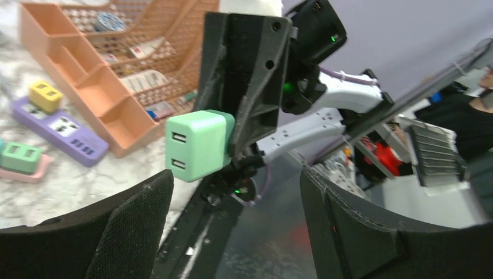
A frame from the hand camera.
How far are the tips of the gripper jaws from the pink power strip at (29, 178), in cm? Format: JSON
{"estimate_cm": 41.3}
